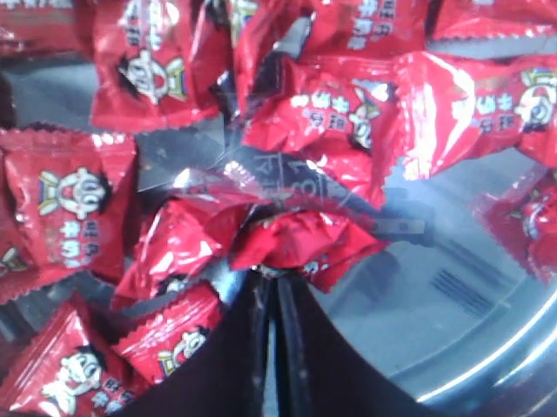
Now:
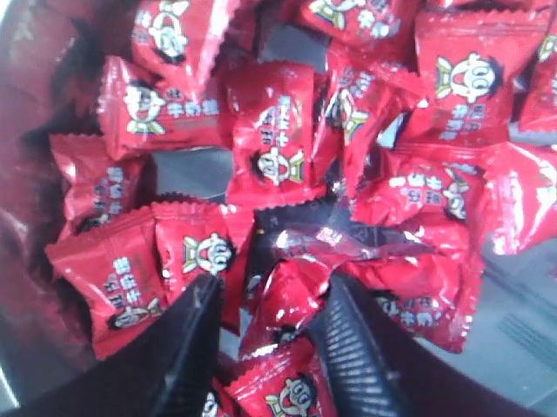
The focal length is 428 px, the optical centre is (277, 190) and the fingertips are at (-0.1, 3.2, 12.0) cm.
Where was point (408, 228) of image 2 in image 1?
[310, 157]
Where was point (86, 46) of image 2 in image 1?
out of view
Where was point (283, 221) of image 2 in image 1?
[173, 154]
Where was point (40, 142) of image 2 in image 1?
out of view
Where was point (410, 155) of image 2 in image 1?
[317, 69]
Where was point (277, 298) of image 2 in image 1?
[164, 242]
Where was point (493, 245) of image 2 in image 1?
[404, 170]
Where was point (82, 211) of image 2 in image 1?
out of view
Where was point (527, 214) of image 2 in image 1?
[441, 133]
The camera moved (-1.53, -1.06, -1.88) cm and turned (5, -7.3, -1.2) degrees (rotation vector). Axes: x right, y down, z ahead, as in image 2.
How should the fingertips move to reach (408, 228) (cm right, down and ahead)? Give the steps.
Match in image 1: (310, 157)
Lens distortion: small
With the camera's turn undone = (310, 157) rotated by (-5, 7.3, 1.2) degrees = (366, 195)
Disparity in x = 366 − 408 = -42 px
Pixels from centre = 366 − 277 = 89 px
Depth = (focal length × move right − pixels from centre × move ahead) / disparity = (428 × (-1.53) − 89 × (-1.88)) / (-42) = (-654.84 − (-167.32)) / (-42) = -487.52 / (-42) = 11.6 cm
Right of the camera = (x − centre x) × depth / focal length = (408 − 277) × 11.6 / 428 = 3.6 cm
Down from the camera = (y − centre y) × depth / focal length = (228 − 190) × 11.6 / 428 = 1.0 cm
From the fingertips = (right, down, depth) − fingertips = (3.6, 1.0, 11.6) − (-0.1, 3.2, 12.0) = (3.7, -2.2, -0.4) cm
Between the fingers? no
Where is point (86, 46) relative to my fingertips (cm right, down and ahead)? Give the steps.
Match in image 1: out of view, so can't triangulate
Depth ≈ 12.2 cm
Right of the camera = (x − centre x) × depth / focal length = (86 − 277) × 12.2 / 428 = -5.4 cm
Down from the camera = (y − centre y) × depth / focal length = (46 − 190) × 12.2 / 428 = -4.1 cm
From the fingertips = (right, down, depth) − fingertips = (-5.4, -4.1, 12.2) − (-0.1, 3.2, 12.0) = (-5.3, -7.3, 0.2) cm
Between the fingers? no
